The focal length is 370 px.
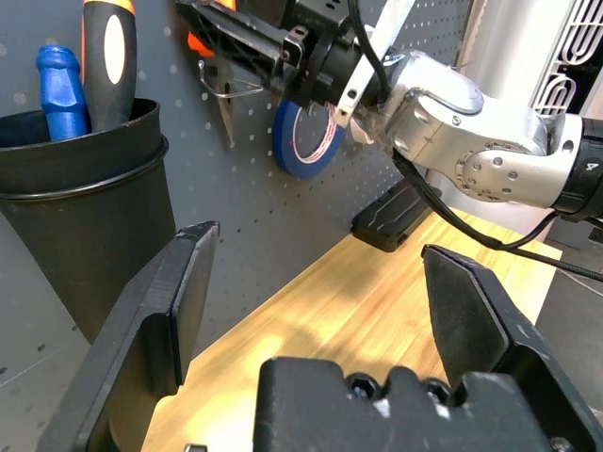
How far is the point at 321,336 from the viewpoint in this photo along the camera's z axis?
0.456 m

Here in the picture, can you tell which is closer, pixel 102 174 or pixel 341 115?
pixel 102 174

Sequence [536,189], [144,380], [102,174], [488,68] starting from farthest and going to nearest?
[488,68], [536,189], [102,174], [144,380]

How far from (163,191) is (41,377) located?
0.618 feet

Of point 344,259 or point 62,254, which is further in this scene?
point 344,259

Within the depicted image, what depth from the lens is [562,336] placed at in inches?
43.64

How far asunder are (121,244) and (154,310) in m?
0.099

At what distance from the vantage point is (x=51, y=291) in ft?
0.821

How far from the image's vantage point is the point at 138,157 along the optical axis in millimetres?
162

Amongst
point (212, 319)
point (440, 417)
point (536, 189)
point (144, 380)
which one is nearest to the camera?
point (440, 417)

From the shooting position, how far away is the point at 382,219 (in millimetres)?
592

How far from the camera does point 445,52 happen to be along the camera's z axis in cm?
63.9

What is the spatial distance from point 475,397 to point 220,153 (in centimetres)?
29.3

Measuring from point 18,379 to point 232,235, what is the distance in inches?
7.65

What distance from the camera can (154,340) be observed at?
81mm

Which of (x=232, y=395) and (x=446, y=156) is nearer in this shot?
(x=446, y=156)

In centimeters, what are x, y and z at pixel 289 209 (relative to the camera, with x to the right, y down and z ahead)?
(-1.0, -2.1, 42.6)

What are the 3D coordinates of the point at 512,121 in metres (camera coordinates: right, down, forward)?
(0.134, -0.066, 0.231)

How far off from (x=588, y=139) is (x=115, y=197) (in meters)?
0.261

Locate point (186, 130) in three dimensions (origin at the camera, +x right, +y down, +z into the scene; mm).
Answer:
(-88, -76, 290)

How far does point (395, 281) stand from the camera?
1.730 ft

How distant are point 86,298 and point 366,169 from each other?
0.432 metres

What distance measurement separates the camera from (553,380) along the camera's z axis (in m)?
0.072
